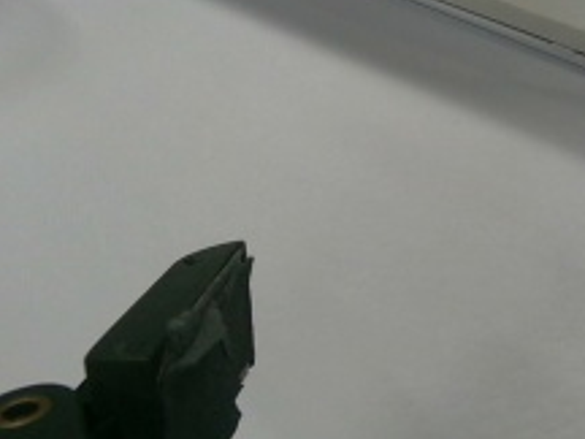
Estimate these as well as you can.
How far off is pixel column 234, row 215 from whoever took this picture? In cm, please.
20.9 centimeters.
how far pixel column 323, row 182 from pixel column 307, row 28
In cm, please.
8.7 centimeters.
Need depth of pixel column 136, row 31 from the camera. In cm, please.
27.9 centimeters.
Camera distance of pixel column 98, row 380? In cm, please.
7.0 centimeters.
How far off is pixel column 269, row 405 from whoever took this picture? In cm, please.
16.7 centimeters.
